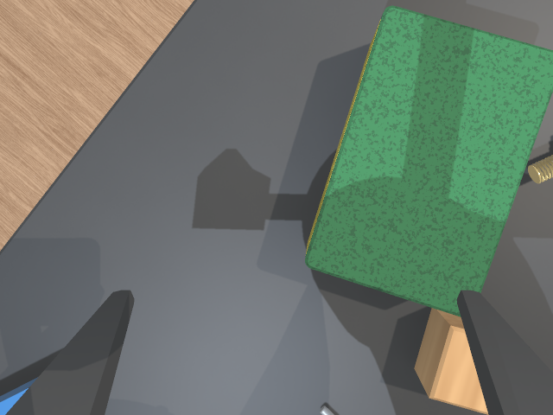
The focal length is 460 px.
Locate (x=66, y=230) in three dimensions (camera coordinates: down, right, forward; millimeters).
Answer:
(10, -92, 201)

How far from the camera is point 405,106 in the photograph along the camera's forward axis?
0.478 feet

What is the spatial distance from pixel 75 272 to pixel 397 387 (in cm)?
14.7

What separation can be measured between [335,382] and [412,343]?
0.119ft

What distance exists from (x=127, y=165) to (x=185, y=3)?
2.448 ft

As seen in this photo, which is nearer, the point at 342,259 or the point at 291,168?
the point at 342,259

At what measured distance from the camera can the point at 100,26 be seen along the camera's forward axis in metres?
0.860

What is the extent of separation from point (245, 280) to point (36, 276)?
0.307 feet

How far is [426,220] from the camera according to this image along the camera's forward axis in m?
0.148

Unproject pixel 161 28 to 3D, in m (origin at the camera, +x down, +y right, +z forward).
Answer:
(-0.331, -0.214, 0.851)

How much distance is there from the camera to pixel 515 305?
0.186 m

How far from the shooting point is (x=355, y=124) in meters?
0.147

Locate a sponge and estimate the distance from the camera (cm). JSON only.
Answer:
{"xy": [429, 158], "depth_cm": 14.6}

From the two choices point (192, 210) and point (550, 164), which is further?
point (192, 210)

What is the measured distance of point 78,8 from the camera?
33.93 inches

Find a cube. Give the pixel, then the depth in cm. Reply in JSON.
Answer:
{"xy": [448, 363], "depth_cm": 16.2}

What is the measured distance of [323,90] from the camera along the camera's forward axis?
0.187m

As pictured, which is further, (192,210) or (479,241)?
(192,210)

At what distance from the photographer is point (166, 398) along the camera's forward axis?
20.2 cm
